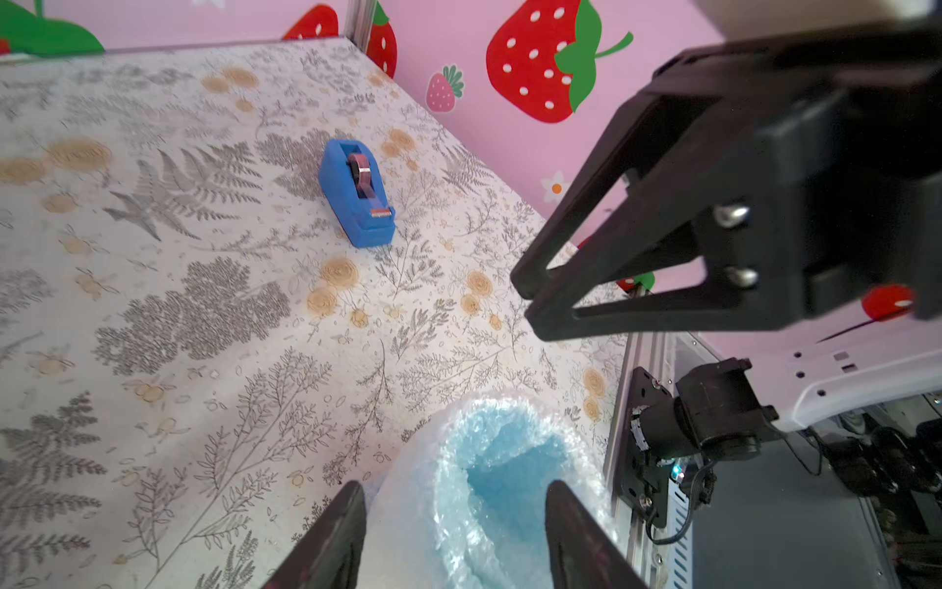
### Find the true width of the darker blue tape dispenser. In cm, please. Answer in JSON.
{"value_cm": 6.1}

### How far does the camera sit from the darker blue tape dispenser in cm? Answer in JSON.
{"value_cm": 35.0}

